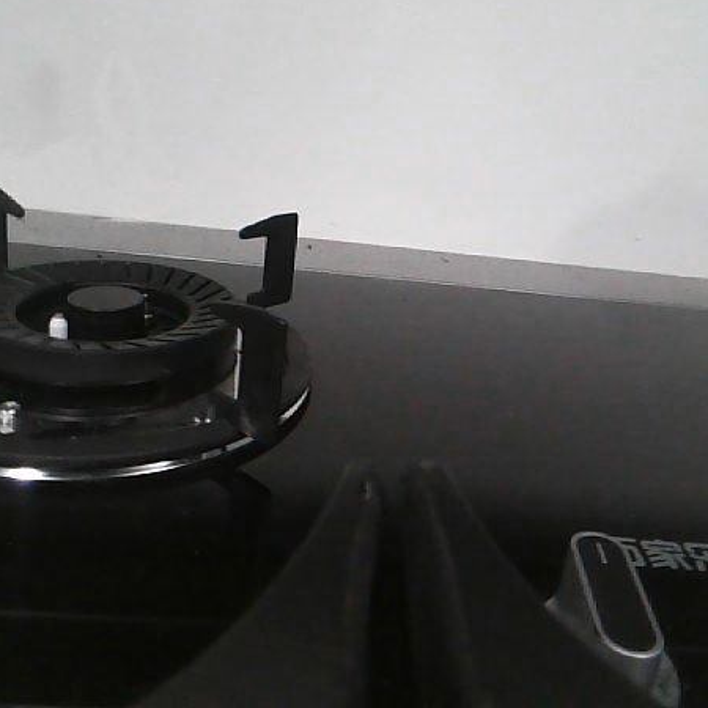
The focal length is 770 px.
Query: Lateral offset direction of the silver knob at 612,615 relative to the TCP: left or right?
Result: Right.
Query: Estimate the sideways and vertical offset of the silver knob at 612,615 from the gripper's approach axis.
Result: 5.1 centimeters right, 5.9 centimeters down.
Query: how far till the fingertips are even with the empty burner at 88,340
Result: 19.1 centimeters.
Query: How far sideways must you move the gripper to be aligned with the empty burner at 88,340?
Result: 12.1 centimeters left.
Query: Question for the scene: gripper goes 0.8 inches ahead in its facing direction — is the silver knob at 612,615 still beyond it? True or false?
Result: True.
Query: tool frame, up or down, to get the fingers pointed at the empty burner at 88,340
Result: Down.
